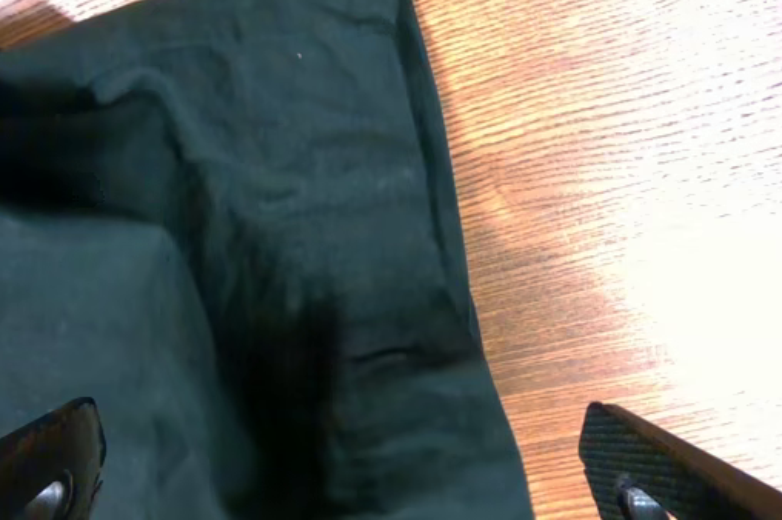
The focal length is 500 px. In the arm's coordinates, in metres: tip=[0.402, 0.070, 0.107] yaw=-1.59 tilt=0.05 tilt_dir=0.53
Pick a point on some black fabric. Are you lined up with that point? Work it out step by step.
Black fabric: pixel (163, 240)
Where the gripper would land: (360, 228)
Error right in the image ≈ -0.079 m
Error up in the image ≈ -0.007 m
Image right, in the arm's axes = (cos(yaw), sin(yaw)) = (cos(-1.59), sin(-1.59)) = (-0.019, -1.000)
Image up, in the arm's axes = (-sin(yaw), cos(yaw)) = (1.000, -0.019)
Move = error right × image right + error up × image up = -0.079 × (-0.019, -1.000) + (-0.007) × (1.000, -0.019) = (-0.005, 0.079) m
Goal = tip + move = (0.402, 0.070) + (-0.005, 0.079) = (0.397, 0.149) m
Distance to move = √((-0.005)² + 0.079²) = 0.079 m
Lined up (within 0.02 m)? 0.079 ≥ 0.02, so no
